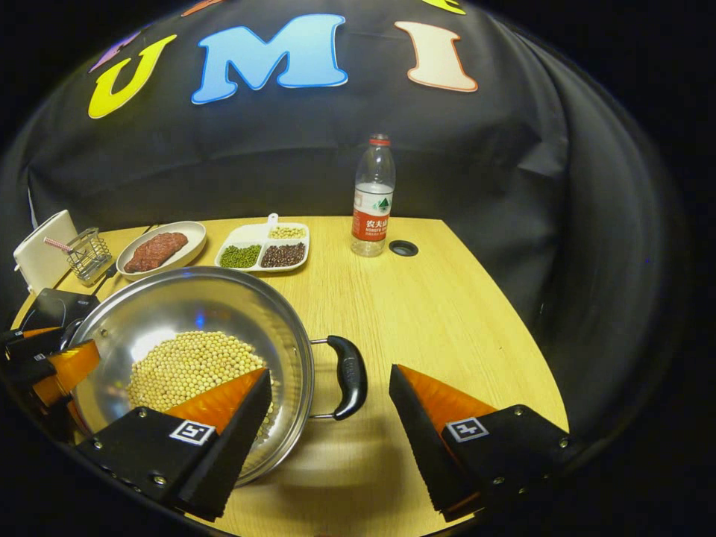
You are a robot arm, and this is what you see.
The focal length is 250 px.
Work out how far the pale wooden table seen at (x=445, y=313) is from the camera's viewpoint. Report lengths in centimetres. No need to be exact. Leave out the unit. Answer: 31
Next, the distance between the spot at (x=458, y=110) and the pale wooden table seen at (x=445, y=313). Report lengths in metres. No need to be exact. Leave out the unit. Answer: 0.48
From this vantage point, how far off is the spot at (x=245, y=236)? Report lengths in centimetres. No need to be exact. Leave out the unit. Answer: 42
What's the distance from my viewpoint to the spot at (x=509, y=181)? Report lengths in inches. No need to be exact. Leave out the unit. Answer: 19
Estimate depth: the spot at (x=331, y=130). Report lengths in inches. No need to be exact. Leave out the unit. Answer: 16
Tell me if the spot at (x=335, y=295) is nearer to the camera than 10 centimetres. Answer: No.
